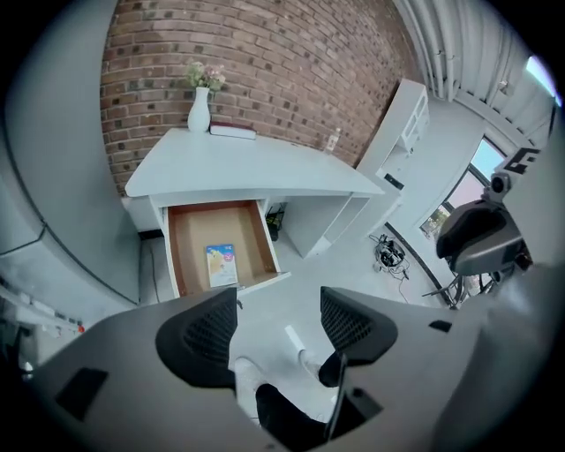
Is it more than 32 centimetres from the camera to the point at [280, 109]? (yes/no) yes
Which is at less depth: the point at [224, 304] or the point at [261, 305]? point at [224, 304]
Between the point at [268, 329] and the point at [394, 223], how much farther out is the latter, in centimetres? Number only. 159.3
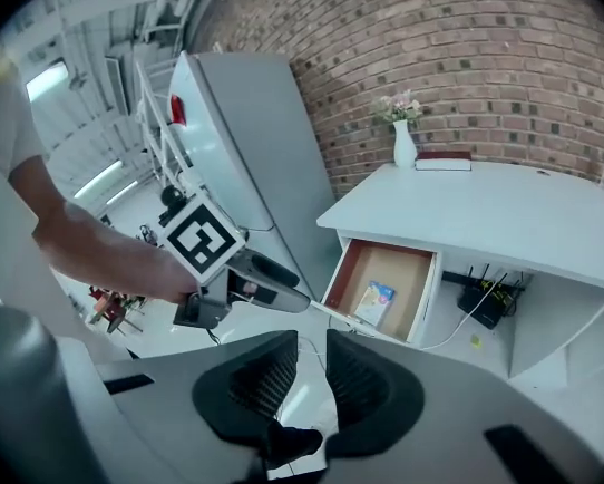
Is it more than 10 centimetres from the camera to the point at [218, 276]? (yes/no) yes
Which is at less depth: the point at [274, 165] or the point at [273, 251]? point at [274, 165]
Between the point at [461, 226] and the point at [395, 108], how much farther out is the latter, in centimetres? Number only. 25.1
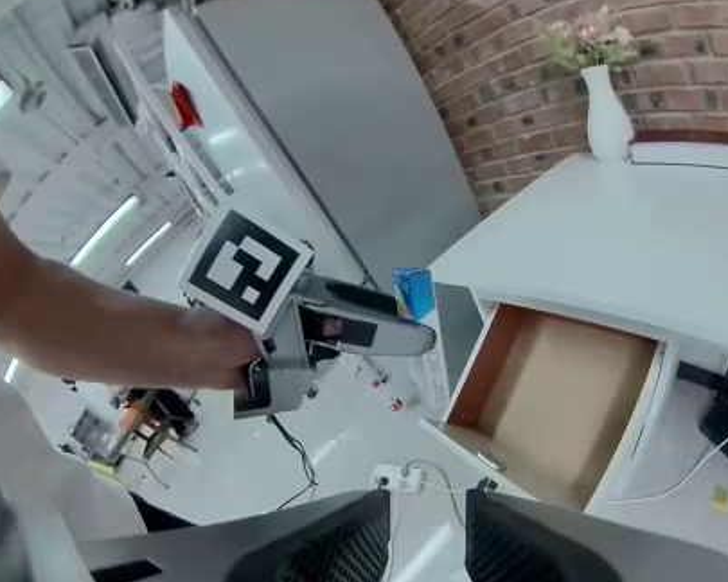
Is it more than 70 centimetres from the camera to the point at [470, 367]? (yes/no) no
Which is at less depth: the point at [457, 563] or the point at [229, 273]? point at [229, 273]
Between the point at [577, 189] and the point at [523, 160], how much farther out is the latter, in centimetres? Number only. 35.4
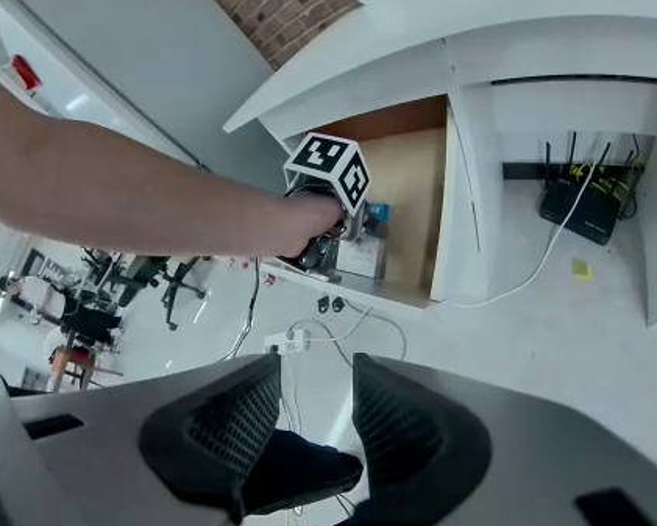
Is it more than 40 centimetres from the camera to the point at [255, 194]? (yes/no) no
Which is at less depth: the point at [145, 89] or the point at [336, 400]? point at [145, 89]
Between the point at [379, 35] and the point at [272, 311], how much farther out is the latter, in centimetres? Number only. 105.3
